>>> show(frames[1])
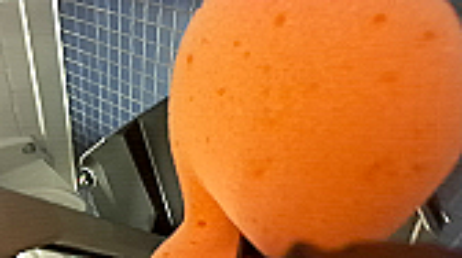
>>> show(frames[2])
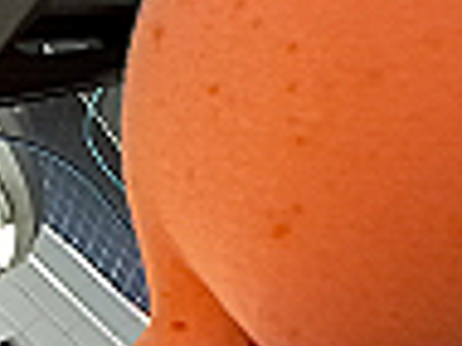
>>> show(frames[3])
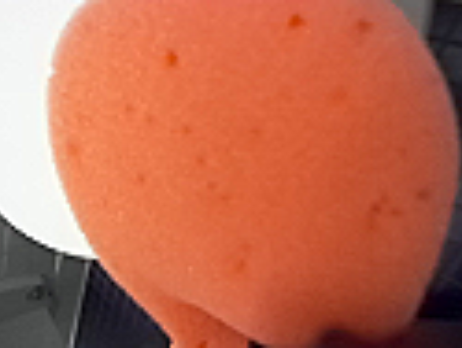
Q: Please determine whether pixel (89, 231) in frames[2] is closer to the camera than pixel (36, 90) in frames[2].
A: Nope.
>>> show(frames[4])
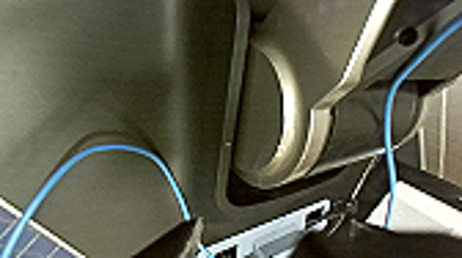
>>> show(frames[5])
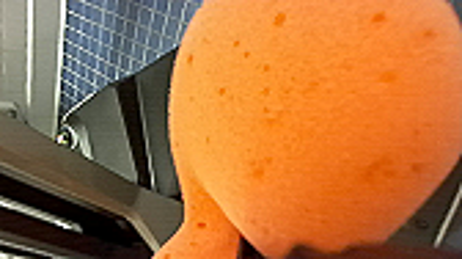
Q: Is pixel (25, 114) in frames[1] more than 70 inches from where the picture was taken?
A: Nope.
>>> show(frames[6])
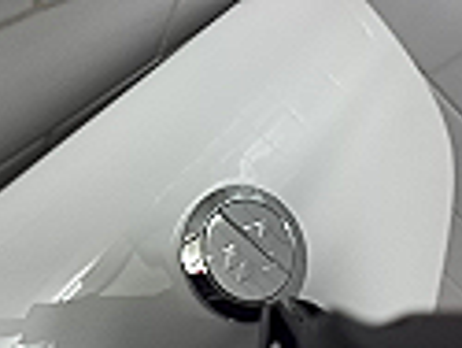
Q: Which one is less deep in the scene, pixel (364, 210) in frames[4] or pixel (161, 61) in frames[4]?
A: Pixel (161, 61) in frames[4].
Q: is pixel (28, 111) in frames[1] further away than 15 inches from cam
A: Yep.
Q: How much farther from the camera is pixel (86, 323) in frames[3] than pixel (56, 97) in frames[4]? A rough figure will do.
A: 37 inches.
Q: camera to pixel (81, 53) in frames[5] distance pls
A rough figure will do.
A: 34 inches.
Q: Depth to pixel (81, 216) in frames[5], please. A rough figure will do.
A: 8 inches.
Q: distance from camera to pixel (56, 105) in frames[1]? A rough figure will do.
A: 39 inches.
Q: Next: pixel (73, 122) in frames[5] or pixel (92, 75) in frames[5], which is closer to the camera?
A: Pixel (73, 122) in frames[5].
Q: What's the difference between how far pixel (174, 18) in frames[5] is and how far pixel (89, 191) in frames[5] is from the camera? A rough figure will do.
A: 18 inches.
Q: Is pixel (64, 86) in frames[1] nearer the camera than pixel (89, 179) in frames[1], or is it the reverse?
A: Pixel (89, 179) in frames[1].
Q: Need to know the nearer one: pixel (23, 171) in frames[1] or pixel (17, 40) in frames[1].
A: Pixel (17, 40) in frames[1].
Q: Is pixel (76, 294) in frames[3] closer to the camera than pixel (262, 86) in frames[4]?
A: Nope.
